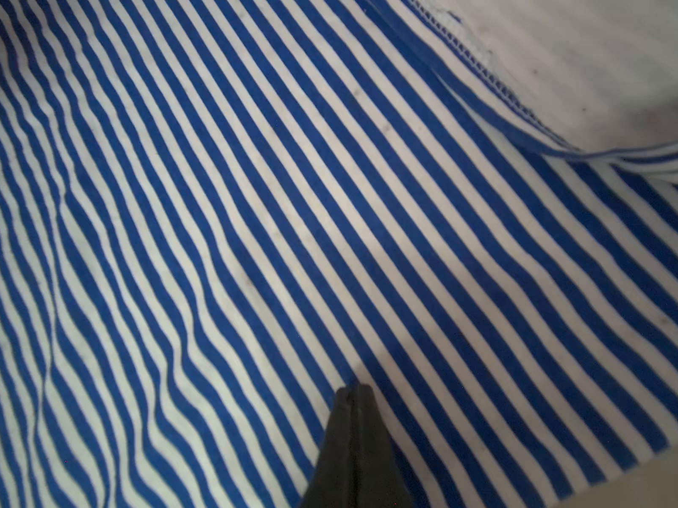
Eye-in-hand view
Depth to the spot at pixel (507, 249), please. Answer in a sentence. Looking through the camera, the spot at pixel (507, 249) is about 95 mm away.
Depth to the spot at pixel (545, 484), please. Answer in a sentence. Looking through the camera, the spot at pixel (545, 484) is about 87 mm away.
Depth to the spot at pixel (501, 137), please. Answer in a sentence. Looking through the camera, the spot at pixel (501, 137) is about 98 mm away.
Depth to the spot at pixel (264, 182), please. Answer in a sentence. Looking through the camera, the spot at pixel (264, 182) is about 117 mm away.
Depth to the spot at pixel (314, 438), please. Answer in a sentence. Looking through the camera, the spot at pixel (314, 438) is about 103 mm away.
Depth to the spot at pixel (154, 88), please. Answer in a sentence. Looking through the camera, the spot at pixel (154, 88) is about 136 mm away.
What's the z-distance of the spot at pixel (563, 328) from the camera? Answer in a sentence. The spot at pixel (563, 328) is at a depth of 90 mm.
